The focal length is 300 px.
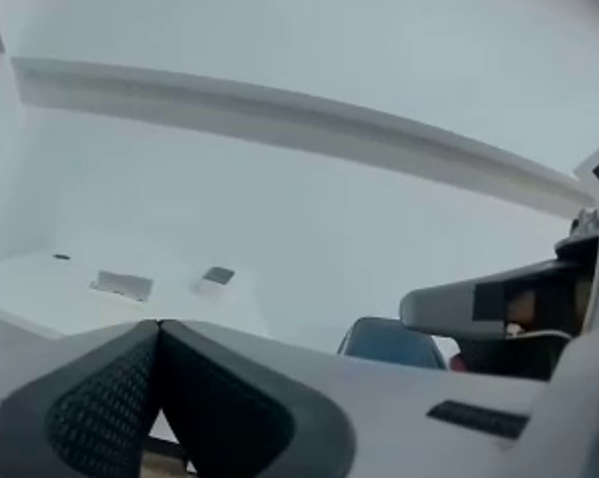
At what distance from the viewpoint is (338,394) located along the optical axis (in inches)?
3.01

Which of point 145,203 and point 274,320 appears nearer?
point 145,203

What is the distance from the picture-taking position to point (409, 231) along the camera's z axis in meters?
1.285

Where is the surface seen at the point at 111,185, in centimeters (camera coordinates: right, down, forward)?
(-64.8, -17.4, 91.4)

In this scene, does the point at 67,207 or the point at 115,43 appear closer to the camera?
the point at 115,43

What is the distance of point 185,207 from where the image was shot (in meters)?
1.009

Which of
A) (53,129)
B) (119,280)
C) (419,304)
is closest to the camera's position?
(419,304)

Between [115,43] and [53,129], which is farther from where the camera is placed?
[53,129]

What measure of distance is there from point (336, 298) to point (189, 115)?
868 mm

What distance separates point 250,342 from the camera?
3.95 inches

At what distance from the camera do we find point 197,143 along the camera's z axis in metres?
0.996

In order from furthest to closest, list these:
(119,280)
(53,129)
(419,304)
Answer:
(53,129) > (119,280) > (419,304)

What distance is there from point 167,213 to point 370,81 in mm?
851

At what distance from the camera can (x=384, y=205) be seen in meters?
1.239

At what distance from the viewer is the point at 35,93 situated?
76.1 cm

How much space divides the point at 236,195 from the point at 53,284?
66.6 cm

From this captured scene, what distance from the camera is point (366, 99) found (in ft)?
3.353

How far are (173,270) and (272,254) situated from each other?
35.6 centimetres

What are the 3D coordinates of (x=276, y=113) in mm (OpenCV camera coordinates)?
(-63, -453, 1072)

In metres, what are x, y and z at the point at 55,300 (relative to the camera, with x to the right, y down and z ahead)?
(-0.504, 0.164, 0.519)

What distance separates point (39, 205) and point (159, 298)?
624mm

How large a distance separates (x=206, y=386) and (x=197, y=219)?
0.999 meters

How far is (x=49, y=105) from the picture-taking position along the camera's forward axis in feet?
2.594
